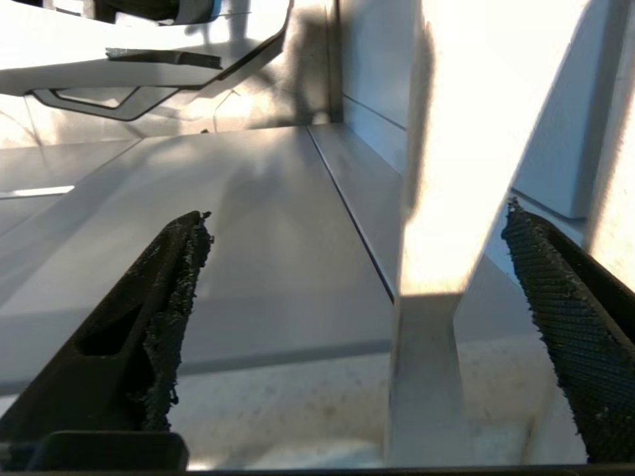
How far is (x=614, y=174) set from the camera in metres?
0.098

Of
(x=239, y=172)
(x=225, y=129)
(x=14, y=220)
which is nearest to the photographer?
(x=14, y=220)

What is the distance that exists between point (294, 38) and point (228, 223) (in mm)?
603

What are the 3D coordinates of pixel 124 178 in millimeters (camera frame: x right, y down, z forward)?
(-243, -75, 535)

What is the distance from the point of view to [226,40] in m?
0.632

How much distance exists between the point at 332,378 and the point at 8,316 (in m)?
0.214

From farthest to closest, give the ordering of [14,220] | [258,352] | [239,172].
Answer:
[239,172]
[14,220]
[258,352]

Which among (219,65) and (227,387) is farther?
(219,65)

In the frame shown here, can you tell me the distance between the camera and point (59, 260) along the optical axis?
1.049 ft

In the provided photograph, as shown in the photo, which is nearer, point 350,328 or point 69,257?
point 350,328

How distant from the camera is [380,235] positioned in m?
0.333

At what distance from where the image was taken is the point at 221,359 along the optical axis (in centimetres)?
20.6

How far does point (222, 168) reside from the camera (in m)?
0.550

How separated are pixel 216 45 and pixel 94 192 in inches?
11.74

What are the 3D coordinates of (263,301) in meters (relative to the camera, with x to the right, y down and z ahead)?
(-0.032, 0.038, 0.253)

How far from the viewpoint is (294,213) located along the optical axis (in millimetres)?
385

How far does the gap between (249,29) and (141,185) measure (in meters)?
0.308

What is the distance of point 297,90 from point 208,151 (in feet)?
0.977

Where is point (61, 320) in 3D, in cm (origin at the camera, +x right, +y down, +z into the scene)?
(-14.9, 4.8, 24.5)

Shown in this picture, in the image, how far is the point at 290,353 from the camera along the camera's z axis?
20.8 centimetres

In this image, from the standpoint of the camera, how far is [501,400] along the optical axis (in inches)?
5.46

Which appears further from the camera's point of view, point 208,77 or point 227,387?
point 208,77

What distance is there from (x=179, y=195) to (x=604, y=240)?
412 mm
